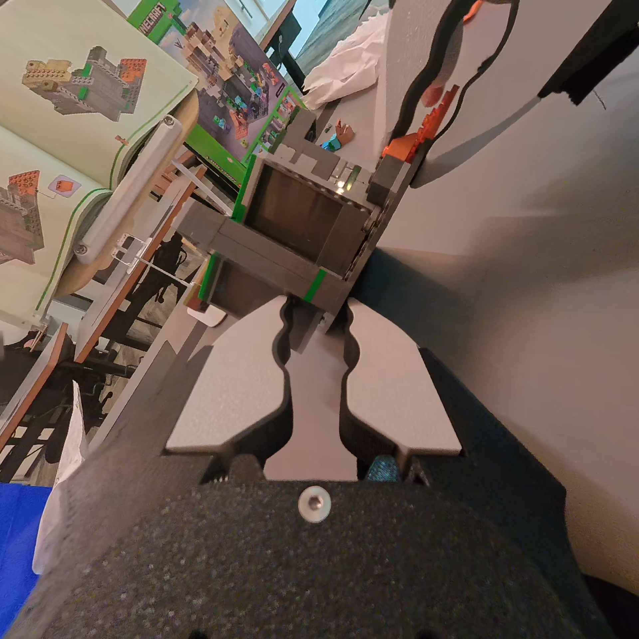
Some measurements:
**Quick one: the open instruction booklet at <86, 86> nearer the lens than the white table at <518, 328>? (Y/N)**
N

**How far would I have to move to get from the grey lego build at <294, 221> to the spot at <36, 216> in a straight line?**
Around 333 mm

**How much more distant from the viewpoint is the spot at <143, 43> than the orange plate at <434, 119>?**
Around 206 mm

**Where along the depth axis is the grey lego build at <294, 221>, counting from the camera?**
Around 142 mm

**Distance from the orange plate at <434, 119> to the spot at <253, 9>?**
Around 6067 mm

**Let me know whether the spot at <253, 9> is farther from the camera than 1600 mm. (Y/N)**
Y

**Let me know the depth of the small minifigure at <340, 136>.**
Around 376 mm

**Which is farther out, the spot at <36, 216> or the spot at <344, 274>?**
The spot at <36, 216>

